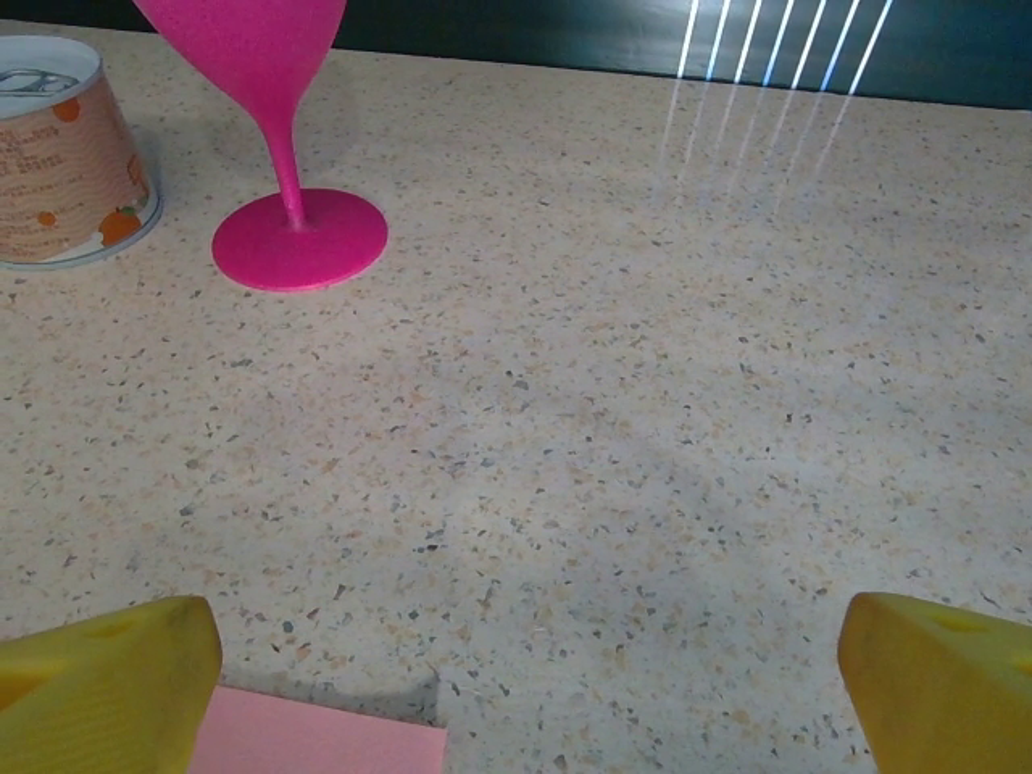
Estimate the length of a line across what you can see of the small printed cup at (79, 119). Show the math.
True size ≈ 8.7 cm
Edge pixels: (79, 41), (79, 258)
Size in the image = 258 - 41 = 217 px
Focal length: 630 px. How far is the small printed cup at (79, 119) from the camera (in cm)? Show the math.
Distance from the camera = focal length × true size / size in the image = 630 × 8.7 / 217 = 25.3 cm
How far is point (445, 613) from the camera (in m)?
0.171
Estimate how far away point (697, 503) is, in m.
0.198
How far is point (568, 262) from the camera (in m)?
0.277
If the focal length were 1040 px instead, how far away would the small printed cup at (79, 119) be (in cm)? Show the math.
Distance from the camera = focal length × true size / size in the image = 1040 × 8.7 / 217 = 41.7 cm
